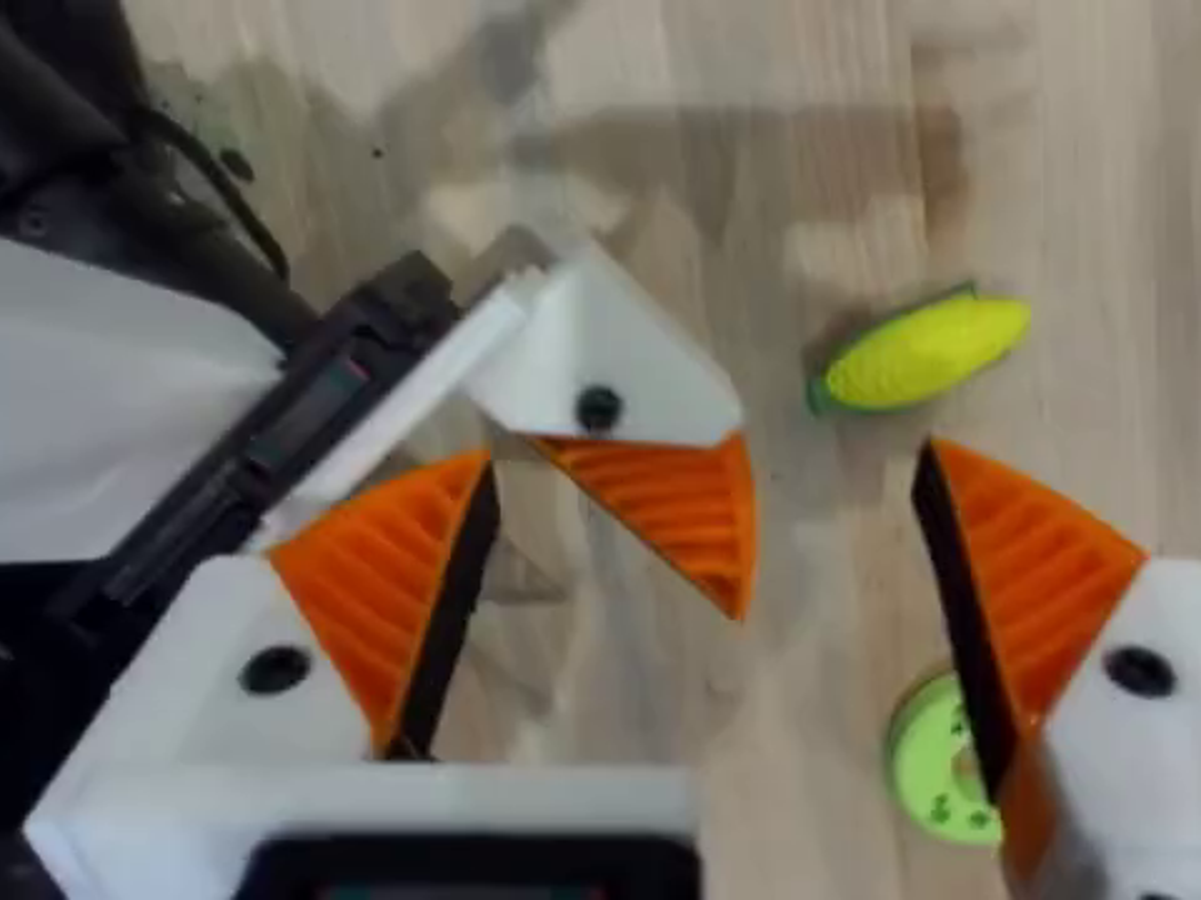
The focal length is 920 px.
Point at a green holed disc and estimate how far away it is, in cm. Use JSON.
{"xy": [934, 778], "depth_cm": 42.2}
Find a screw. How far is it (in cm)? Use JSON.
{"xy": [1139, 671], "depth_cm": 11.6}
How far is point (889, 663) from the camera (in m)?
0.43
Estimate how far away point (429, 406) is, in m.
0.18
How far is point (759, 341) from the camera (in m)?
0.38
